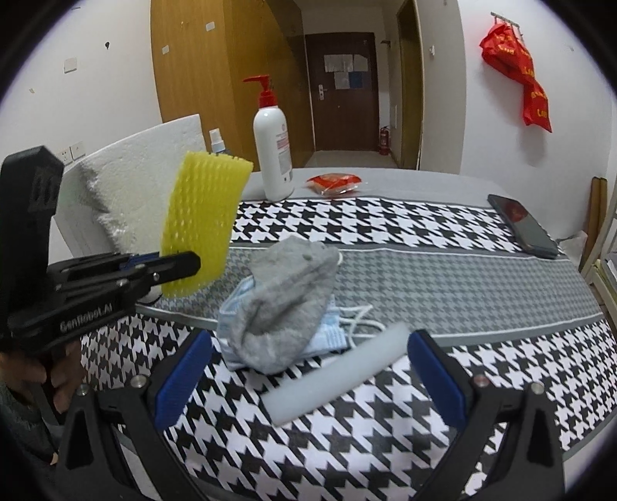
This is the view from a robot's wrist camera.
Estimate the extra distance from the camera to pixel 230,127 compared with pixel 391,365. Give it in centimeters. 106.2 centimeters.
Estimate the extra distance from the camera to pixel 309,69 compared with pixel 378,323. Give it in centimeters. 253.4 centimeters.
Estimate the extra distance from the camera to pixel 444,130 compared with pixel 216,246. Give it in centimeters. 97.4 centimeters.
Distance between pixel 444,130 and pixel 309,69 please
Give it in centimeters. 273.0 centimeters.
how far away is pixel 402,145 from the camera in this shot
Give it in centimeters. 237.9 centimeters.
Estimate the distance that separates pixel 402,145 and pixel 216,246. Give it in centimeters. 283.8 centimeters.
